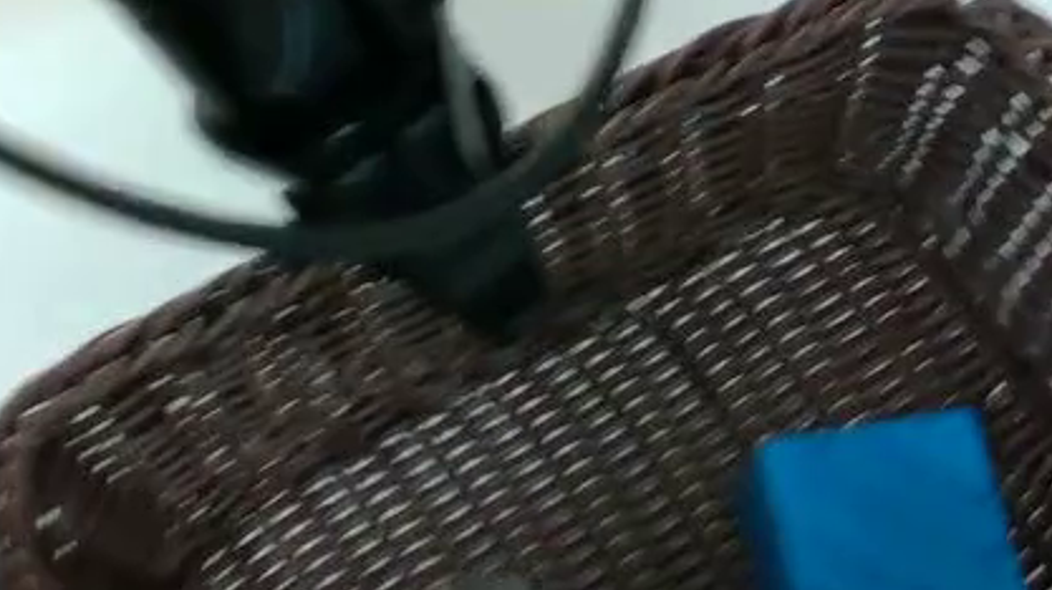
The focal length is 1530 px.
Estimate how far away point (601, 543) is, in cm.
44.6
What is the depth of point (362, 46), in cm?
32.2
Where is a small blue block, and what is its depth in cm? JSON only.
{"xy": [874, 523], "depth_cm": 39.0}
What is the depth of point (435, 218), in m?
0.336
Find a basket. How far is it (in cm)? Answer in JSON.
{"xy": [861, 208], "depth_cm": 49.3}
